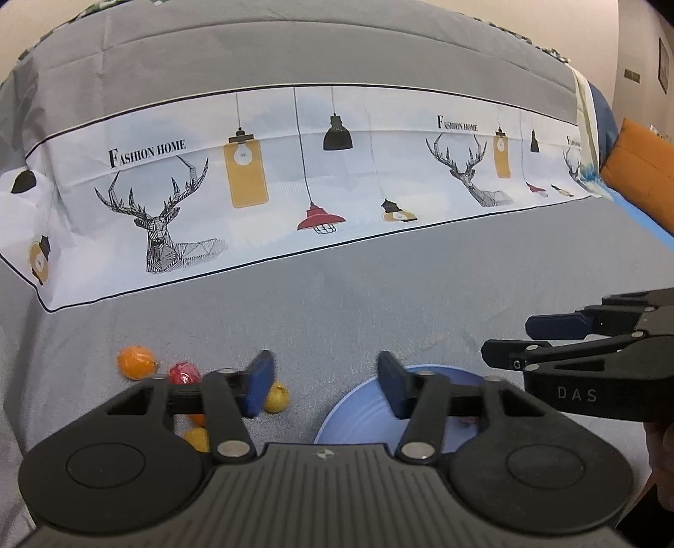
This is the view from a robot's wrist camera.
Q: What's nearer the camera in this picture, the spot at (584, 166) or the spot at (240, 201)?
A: the spot at (240, 201)
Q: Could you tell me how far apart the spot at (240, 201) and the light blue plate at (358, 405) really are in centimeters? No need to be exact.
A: 37 cm
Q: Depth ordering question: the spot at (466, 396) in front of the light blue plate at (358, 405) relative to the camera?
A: yes
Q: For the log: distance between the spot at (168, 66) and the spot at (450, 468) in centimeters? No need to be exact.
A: 55 cm
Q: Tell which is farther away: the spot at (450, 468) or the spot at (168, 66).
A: the spot at (168, 66)
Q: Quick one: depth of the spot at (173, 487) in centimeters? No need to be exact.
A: 4 cm
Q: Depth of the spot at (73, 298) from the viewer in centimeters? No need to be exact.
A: 33 cm
